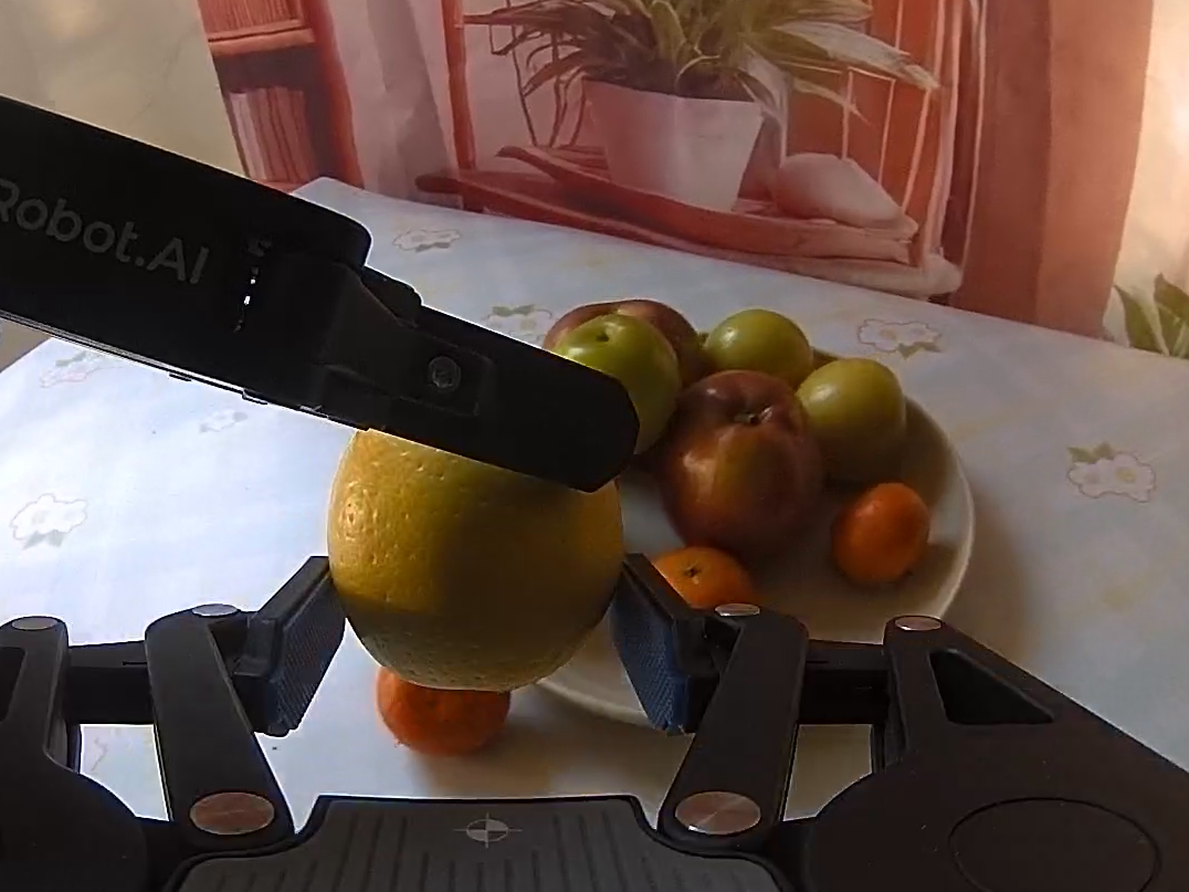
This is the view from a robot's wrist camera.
[request] Tell me which of the orange near (880, 531) and the yellow fruit near (474, 575) sits nearer to the lens.
[reply] yellow fruit
[request] In this image, is the yellow fruit near (474, 575) narrower than 10 cm?
[reply] yes
